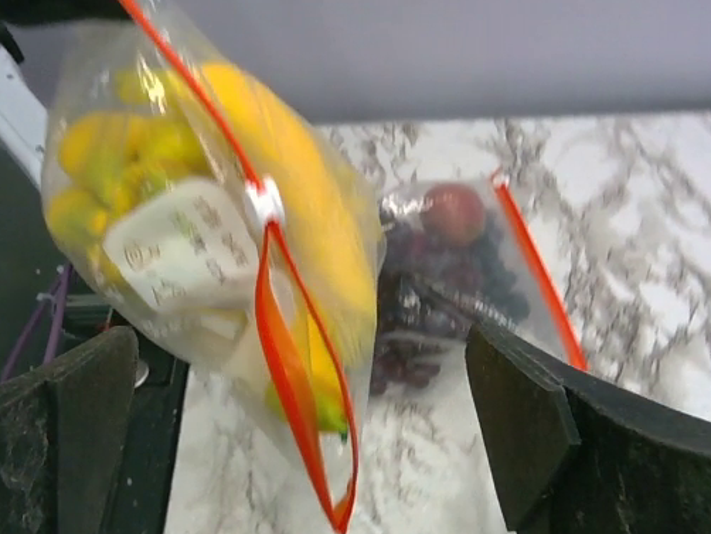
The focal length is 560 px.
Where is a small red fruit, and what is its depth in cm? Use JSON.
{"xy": [455, 210], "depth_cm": 49.0}
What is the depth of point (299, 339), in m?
0.185
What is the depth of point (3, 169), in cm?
69.1
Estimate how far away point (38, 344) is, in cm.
54.6
